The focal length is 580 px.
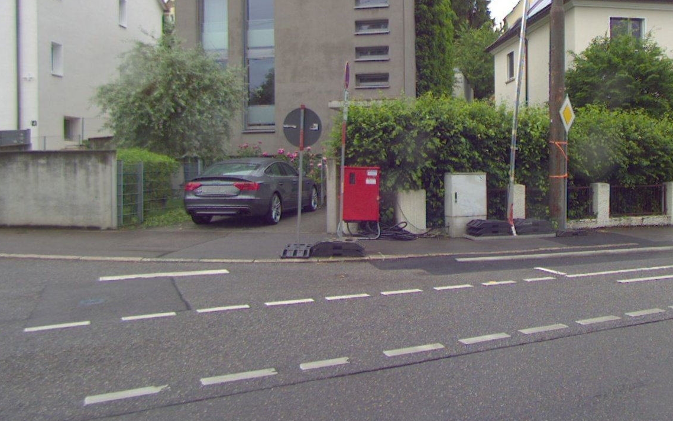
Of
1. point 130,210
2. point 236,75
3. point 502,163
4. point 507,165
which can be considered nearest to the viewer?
point 507,165

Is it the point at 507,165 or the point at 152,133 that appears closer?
the point at 507,165

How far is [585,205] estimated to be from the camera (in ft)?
42.9

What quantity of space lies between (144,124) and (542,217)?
1051 cm

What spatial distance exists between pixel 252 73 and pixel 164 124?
5.74 meters

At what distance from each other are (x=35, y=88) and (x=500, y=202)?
62.3ft

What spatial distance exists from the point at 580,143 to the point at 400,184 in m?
4.49

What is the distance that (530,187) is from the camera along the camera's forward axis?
1265cm

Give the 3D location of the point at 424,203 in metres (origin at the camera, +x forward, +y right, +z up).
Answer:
(11.56, 1.76, 0.13)

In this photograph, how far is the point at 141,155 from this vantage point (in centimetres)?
1334

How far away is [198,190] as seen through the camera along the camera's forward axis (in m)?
12.3

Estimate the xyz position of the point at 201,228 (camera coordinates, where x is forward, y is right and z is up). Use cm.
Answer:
(1177, -255, -32)

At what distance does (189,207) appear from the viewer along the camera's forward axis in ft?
40.9

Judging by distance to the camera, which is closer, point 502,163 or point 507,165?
point 507,165

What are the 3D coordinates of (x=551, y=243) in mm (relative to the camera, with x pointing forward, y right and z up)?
(10002, 3811, -573)

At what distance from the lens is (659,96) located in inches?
647

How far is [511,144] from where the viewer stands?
37.7 feet

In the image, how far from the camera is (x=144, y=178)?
545 inches

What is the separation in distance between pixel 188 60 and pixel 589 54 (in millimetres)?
12234

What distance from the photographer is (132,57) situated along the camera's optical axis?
15695 mm

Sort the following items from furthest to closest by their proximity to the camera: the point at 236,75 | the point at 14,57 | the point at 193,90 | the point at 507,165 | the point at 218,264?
the point at 14,57, the point at 236,75, the point at 193,90, the point at 507,165, the point at 218,264

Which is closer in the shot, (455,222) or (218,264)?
(218,264)

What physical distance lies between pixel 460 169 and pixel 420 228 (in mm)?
1371
